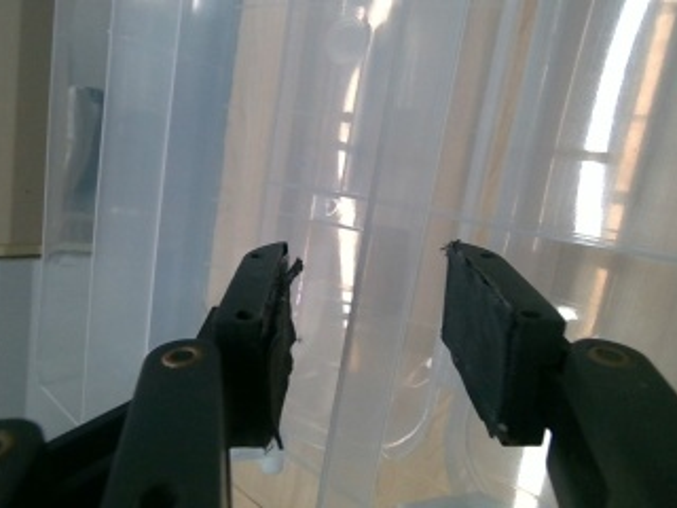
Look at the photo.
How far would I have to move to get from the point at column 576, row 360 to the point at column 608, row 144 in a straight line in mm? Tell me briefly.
About 206 mm apart.
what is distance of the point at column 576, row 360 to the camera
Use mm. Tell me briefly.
It's roughly 70 mm from the lens.
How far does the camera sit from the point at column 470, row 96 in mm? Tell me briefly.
275 mm.
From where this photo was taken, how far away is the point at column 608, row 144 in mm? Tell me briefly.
Around 235 mm.
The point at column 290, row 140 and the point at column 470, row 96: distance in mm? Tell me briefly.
About 143 mm, straight-line.
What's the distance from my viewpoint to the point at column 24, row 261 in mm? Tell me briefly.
1091 mm, roughly.
